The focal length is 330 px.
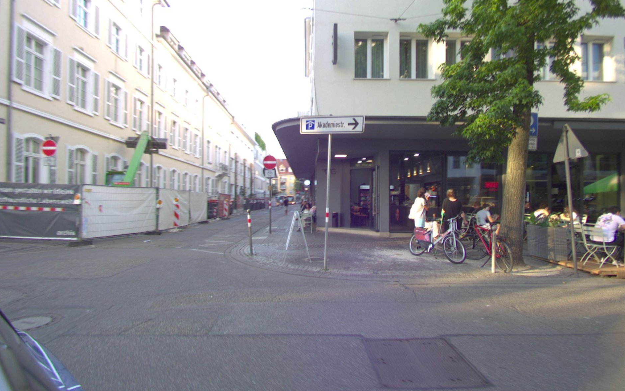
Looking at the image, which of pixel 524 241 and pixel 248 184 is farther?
pixel 248 184

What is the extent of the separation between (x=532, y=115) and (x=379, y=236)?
593 cm

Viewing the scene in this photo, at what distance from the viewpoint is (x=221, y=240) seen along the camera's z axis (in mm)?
12157

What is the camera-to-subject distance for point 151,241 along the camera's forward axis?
1181 centimetres

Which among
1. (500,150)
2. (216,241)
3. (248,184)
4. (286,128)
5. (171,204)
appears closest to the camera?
(500,150)

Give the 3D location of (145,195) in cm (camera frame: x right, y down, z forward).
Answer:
(-684, -1, 1343)

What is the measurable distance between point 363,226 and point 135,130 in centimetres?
1628

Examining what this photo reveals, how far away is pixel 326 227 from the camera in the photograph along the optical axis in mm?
13525

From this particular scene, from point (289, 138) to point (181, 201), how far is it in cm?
761

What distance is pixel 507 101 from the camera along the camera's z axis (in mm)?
6365

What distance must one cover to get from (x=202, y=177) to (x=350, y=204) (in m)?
25.5

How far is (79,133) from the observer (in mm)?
16011

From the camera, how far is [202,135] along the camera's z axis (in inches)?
1382

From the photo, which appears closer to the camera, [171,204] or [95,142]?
[171,204]

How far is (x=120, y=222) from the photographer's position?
482 inches

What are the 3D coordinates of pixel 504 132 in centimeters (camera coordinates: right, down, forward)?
(433, -138, 751)

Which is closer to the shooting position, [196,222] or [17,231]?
[17,231]

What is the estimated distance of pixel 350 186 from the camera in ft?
44.4

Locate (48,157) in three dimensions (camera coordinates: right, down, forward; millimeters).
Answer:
(-9479, -1333, 11756)

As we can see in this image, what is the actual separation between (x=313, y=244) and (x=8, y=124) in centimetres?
1216

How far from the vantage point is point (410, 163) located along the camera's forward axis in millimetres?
19179

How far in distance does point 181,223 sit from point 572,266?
49.3 ft

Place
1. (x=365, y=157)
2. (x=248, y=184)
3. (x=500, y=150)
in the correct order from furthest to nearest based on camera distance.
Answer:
(x=248, y=184), (x=365, y=157), (x=500, y=150)
